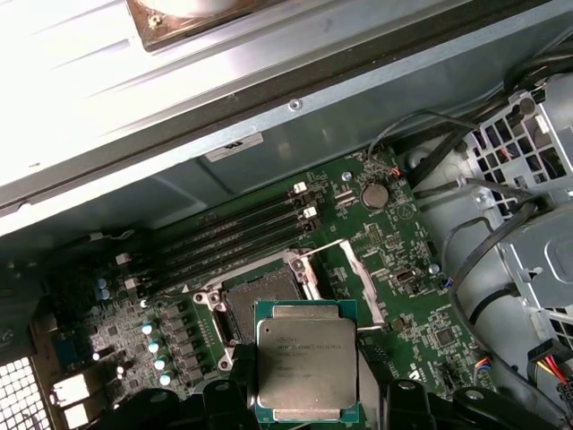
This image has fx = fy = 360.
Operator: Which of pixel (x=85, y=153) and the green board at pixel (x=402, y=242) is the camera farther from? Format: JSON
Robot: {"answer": "green board at pixel (x=402, y=242)"}
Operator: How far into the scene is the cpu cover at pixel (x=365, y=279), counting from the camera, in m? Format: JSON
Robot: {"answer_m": 0.273}
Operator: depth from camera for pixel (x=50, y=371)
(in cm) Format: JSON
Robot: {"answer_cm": 25.6}
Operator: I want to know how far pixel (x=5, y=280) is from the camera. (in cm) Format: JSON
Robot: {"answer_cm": 21.6}
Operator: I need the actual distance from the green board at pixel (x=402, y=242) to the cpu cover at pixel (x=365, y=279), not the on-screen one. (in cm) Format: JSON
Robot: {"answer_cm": 4.4}
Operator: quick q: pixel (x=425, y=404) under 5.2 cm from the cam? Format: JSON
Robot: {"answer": false}
